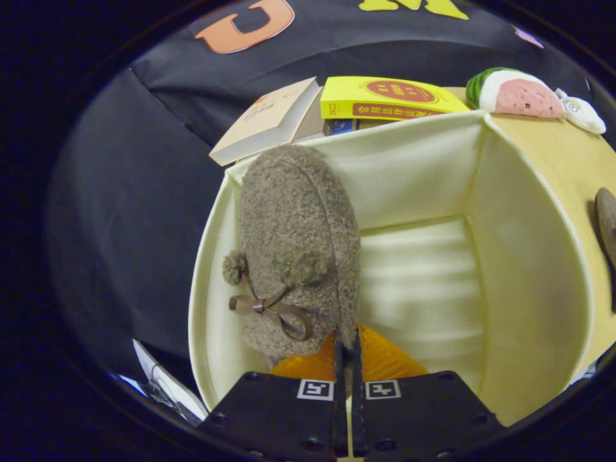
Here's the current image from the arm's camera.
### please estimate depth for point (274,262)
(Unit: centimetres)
It's roughly 12.1 centimetres from the lens.

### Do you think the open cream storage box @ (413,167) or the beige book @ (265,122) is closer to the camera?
The open cream storage box is nearer the lens.

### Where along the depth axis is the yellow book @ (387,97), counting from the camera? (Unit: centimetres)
24.0 centimetres.

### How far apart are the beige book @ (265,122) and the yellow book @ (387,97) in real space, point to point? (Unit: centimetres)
Best guess: 19.4 centimetres.

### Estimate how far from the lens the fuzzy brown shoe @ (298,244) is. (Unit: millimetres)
It's 115 millimetres away.

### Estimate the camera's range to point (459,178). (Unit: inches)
About 4.9 inches from the camera.

